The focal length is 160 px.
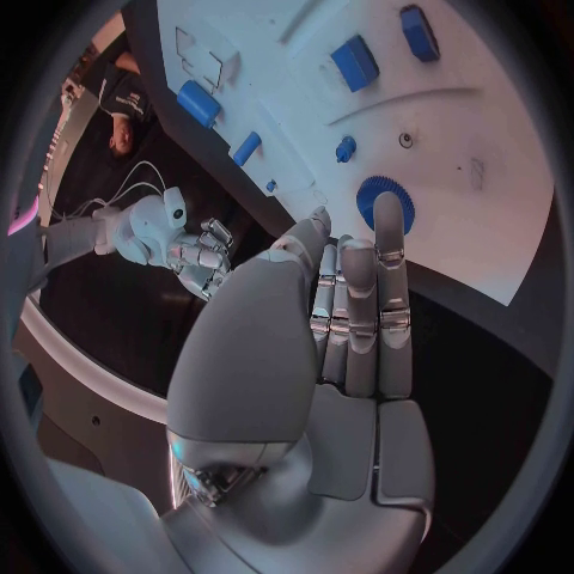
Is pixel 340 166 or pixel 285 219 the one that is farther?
pixel 285 219

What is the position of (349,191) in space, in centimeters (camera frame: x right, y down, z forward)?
(7.0, -8.8, 16.6)

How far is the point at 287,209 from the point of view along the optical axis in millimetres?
324

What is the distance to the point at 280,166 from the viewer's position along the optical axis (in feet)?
0.65

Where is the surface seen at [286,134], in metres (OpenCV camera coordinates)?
(-0.003, -0.135, 0.148)

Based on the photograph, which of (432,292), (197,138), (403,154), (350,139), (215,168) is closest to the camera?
(403,154)

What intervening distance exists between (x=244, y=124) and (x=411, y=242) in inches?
9.33

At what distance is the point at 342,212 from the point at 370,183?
0.09 meters

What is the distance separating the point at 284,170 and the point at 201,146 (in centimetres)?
31.2

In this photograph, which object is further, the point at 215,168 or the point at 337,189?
the point at 215,168

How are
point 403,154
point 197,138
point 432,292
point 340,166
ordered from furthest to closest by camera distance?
point 197,138 > point 432,292 > point 340,166 > point 403,154

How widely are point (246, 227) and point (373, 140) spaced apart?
1120mm

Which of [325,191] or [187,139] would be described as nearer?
[325,191]

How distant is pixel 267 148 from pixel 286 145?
0.03 meters

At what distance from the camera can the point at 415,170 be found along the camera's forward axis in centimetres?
8.7

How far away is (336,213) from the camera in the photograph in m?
0.22

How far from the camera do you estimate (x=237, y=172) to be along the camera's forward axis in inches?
13.88

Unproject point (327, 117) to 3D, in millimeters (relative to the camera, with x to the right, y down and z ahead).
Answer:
(30, -108, 99)

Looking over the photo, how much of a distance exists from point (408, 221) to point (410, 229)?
0.01m

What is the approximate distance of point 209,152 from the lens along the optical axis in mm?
337

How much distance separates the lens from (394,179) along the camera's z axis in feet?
0.36

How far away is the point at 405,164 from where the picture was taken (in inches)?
3.54

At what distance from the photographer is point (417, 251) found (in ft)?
0.50
